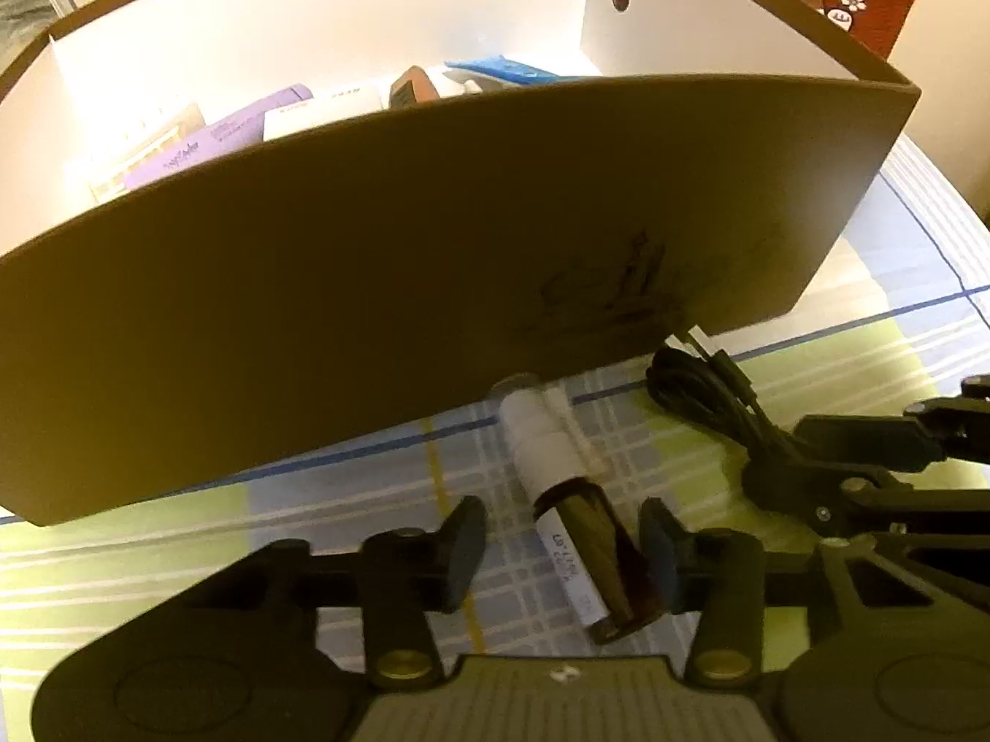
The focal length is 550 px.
To reach the small brown bottle, which is stationary, would the purple tube move closer to the camera or farther from the camera?
closer
Is the small brown bottle found to the left or right of the purple tube in this wrist-cam image?
right
Is the small brown bottle skinnier than 4 centimetres? True or false?
true
